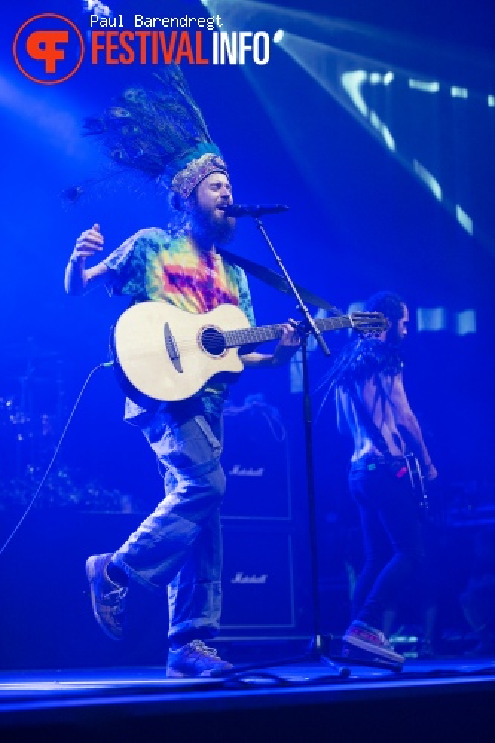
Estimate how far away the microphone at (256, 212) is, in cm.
377.5
